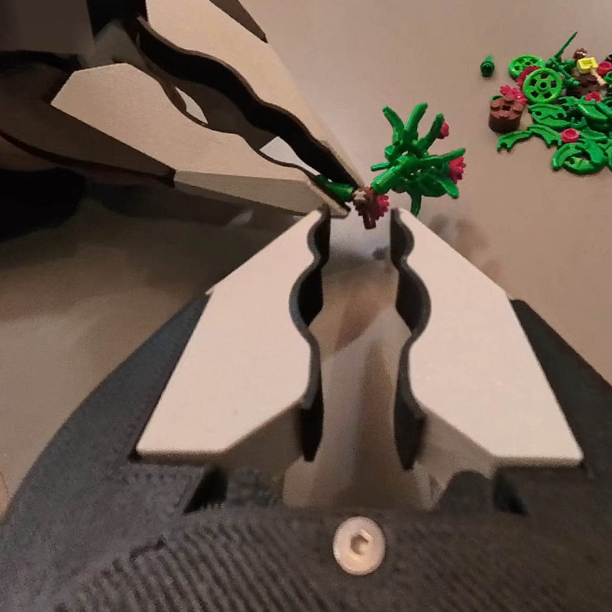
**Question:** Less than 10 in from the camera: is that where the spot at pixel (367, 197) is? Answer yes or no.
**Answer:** Yes

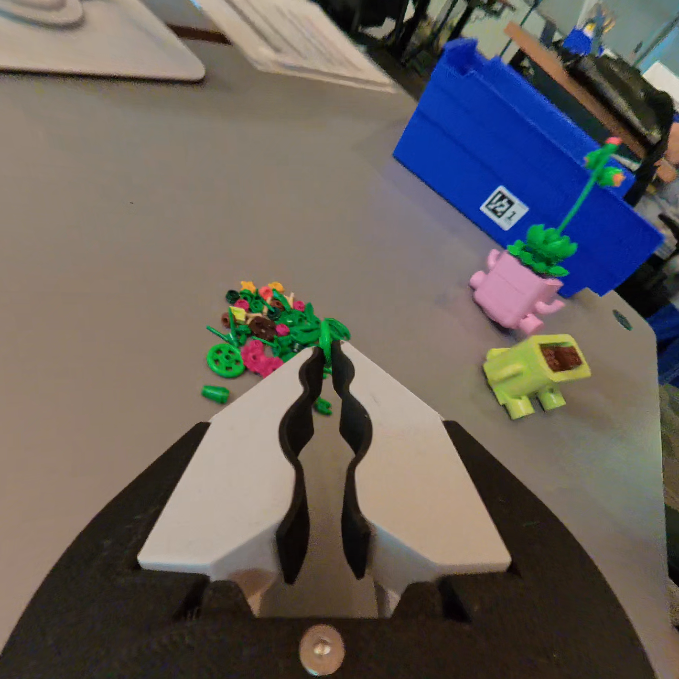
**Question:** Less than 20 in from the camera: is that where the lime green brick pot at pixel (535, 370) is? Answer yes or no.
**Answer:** Yes

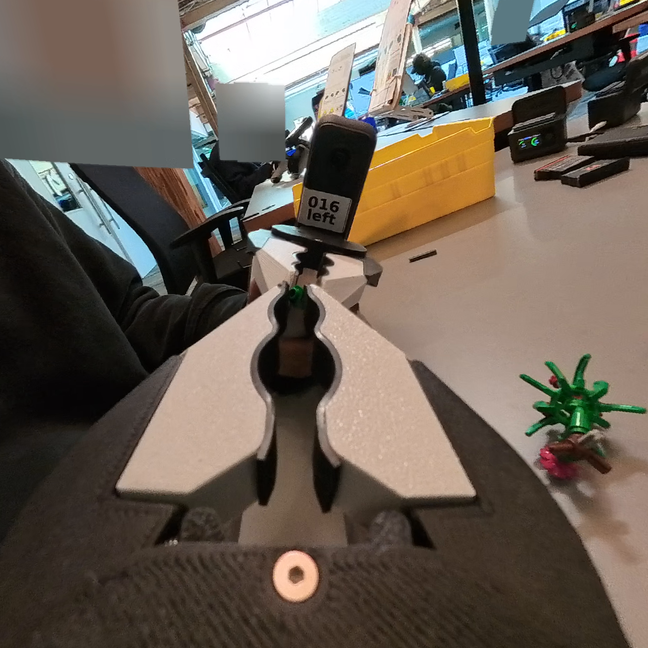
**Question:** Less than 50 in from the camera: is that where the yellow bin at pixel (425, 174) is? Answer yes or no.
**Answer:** Yes

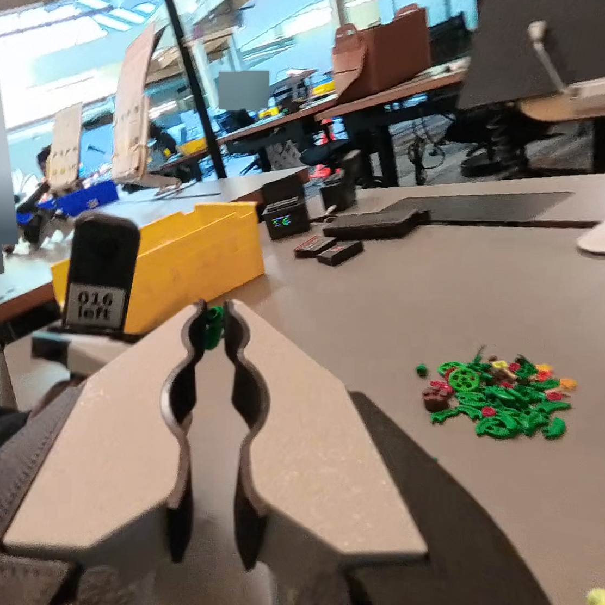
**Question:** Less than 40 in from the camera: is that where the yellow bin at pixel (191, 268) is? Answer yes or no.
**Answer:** Yes

